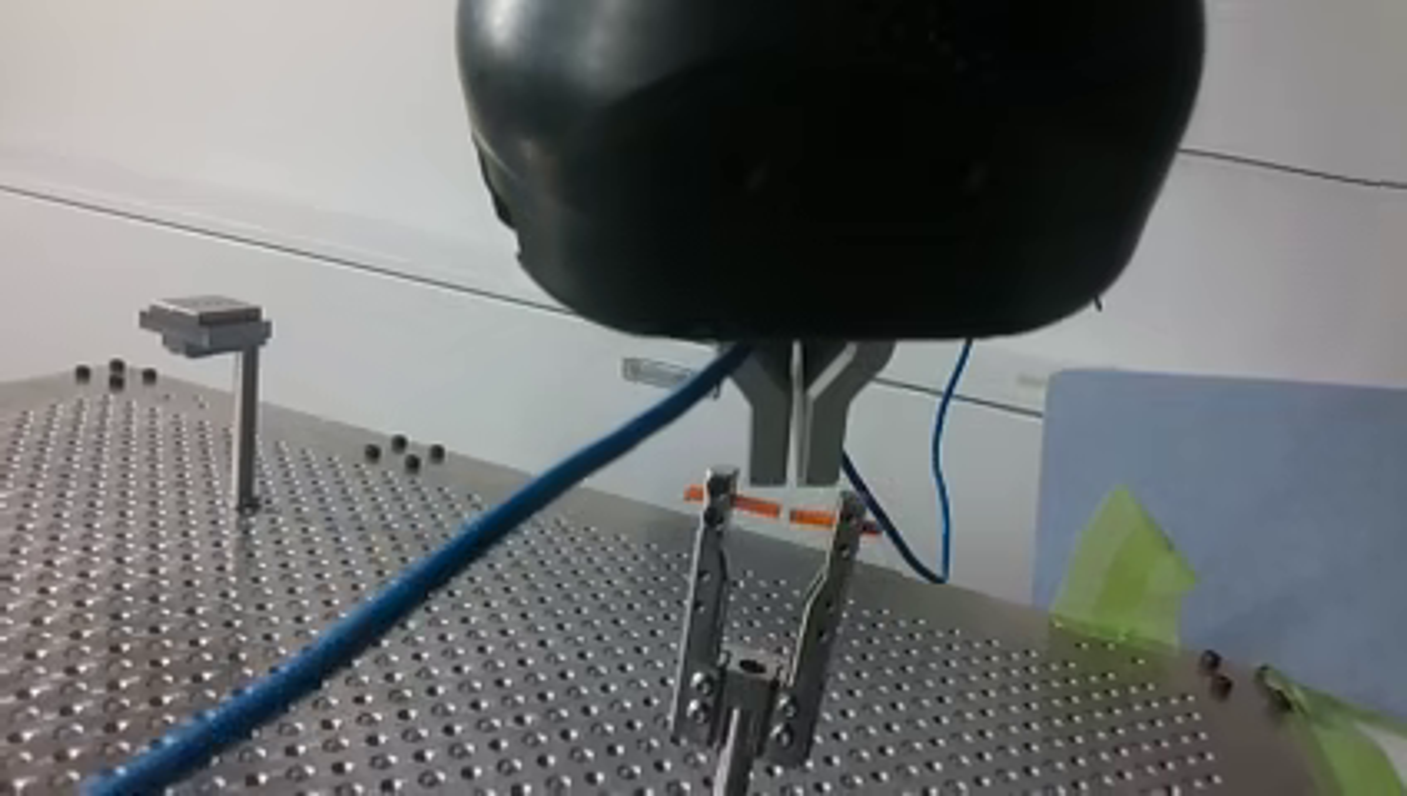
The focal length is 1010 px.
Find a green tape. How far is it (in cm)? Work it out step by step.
Pixel: (1129, 578)
Endpoints: (1109, 638), (1155, 524)
Span in pixels = √((1155 − 1109)² + (638 − 524)²) = 123 px
True span ≈ 7.3 cm
Distance = focal length × true span / span in pixels = 1010 × 7.3 / 123 = 59.9 cm
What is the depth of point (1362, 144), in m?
1.032
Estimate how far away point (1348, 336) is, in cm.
107.4
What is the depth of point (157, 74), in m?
1.540
